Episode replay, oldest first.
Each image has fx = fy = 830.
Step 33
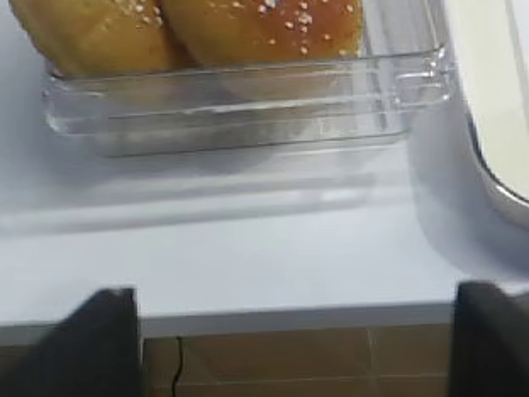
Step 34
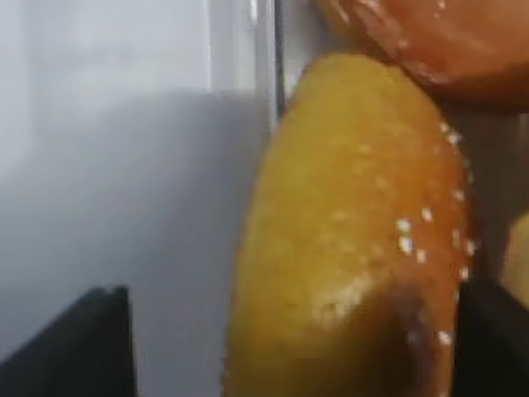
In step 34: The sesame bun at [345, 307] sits 121 millimetres from the camera.
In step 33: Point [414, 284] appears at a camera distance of 282 millimetres.
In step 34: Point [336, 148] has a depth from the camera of 133 millimetres.
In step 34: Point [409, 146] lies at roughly 140 millimetres from the camera.
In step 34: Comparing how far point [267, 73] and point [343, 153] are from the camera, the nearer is point [343, 153].
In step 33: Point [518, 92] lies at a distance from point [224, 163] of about 117 millimetres.
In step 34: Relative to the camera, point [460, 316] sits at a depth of 117 millimetres.
